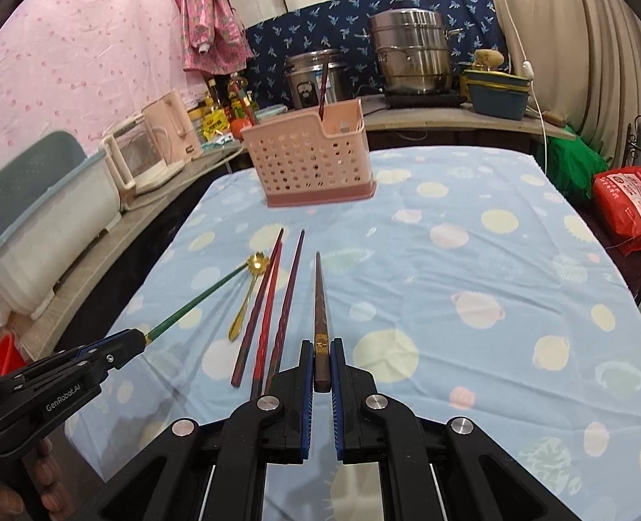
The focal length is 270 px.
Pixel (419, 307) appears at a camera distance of 0.24 m.
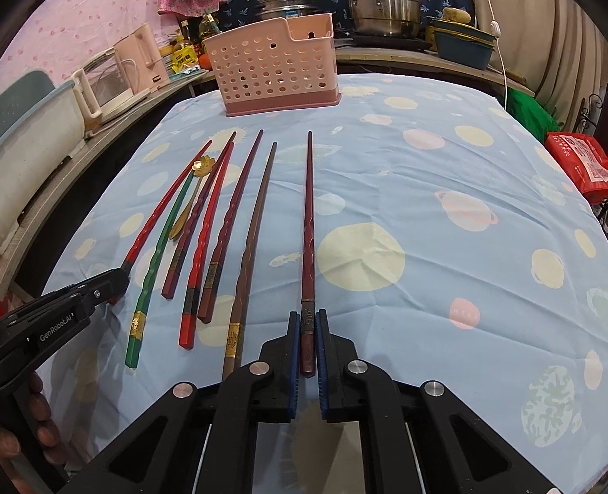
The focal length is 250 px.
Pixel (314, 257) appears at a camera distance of 0.15 m.
